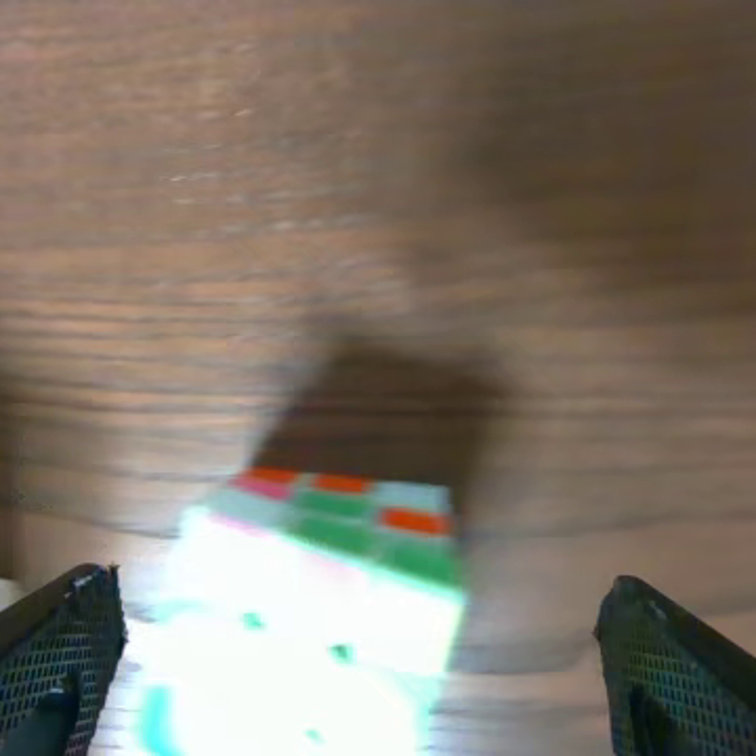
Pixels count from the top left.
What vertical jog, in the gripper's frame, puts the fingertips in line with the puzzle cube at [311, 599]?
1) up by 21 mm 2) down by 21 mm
2) down by 21 mm
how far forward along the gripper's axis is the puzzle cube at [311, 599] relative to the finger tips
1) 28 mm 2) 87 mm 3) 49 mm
1) 28 mm
